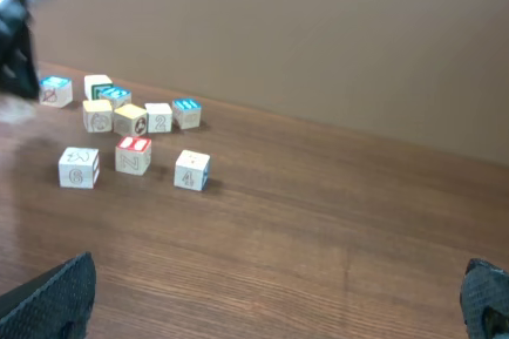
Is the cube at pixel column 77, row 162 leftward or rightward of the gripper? Left
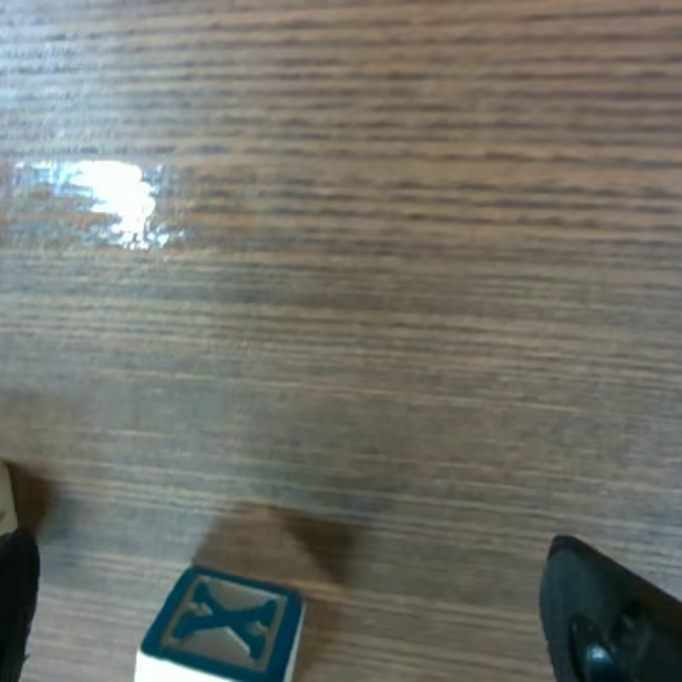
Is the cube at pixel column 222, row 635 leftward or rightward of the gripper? Left
